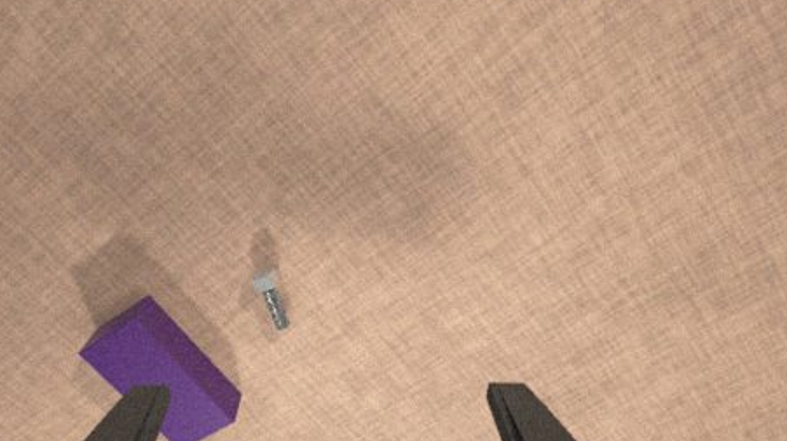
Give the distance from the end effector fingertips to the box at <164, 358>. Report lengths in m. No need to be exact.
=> roughly 0.14 m
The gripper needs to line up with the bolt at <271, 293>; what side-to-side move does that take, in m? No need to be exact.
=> 0.03 m to the left
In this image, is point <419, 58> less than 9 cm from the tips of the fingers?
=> nope
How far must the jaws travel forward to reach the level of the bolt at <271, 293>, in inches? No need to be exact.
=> roughly 4 in
